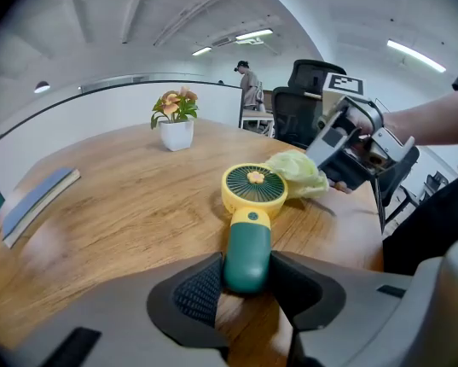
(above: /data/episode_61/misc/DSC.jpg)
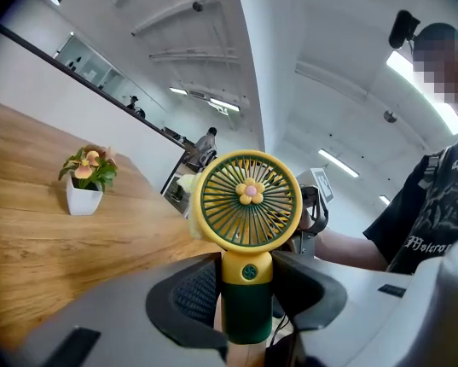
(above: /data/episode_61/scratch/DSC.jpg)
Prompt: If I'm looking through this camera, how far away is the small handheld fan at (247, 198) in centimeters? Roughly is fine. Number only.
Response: 9

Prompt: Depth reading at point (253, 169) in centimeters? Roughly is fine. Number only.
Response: 9

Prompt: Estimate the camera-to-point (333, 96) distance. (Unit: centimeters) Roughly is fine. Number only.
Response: 187

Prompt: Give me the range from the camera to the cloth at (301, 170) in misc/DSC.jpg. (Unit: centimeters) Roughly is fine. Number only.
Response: 14

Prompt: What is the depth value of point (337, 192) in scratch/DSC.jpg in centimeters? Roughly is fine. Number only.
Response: 326

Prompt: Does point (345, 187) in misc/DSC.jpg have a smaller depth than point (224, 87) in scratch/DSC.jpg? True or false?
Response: true

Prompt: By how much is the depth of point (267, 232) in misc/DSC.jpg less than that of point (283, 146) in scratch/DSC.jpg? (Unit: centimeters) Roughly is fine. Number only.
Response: 431

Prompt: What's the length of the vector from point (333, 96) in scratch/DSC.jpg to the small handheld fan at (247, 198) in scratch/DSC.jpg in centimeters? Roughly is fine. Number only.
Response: 329

